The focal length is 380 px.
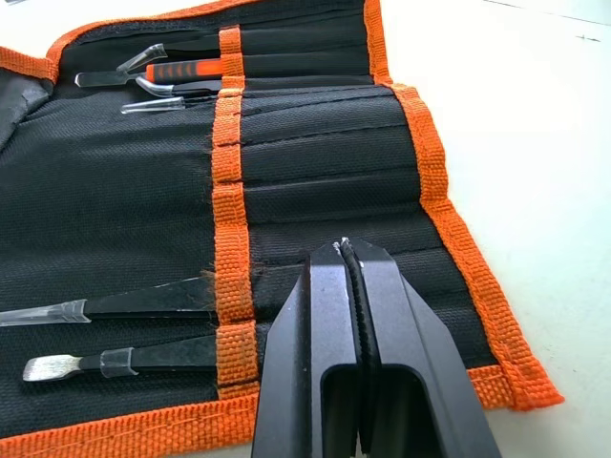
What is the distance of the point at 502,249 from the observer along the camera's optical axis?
0.359ft

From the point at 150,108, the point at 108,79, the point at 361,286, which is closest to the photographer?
the point at 361,286

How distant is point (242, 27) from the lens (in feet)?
0.607

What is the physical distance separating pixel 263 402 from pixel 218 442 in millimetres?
38

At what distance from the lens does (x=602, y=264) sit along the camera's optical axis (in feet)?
0.346

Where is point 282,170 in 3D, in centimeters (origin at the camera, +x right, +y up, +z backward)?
(-0.7, 1.7, -11.7)

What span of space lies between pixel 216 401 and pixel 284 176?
0.065 meters

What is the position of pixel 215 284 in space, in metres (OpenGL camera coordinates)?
(-0.024, -0.016, -0.102)

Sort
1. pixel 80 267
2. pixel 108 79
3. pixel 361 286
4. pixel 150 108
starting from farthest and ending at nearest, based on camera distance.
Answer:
pixel 108 79 → pixel 150 108 → pixel 80 267 → pixel 361 286

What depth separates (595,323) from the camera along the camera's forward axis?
95 millimetres

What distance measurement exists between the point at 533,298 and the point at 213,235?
0.091 m

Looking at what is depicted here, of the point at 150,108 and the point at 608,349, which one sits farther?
the point at 150,108

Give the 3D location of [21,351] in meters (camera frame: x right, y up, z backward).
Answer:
(-0.073, -0.032, -0.095)

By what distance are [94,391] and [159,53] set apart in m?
0.155

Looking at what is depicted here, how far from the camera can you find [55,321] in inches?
3.90

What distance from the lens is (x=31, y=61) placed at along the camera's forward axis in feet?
0.574

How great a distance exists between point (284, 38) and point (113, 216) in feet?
0.389

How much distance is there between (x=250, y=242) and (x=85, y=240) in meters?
0.052

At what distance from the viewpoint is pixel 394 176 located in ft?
0.378

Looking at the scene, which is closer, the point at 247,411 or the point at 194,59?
the point at 247,411

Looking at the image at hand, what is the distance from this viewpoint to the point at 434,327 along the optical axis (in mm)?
65

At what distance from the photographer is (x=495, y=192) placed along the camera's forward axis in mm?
123

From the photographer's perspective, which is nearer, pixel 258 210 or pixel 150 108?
pixel 258 210
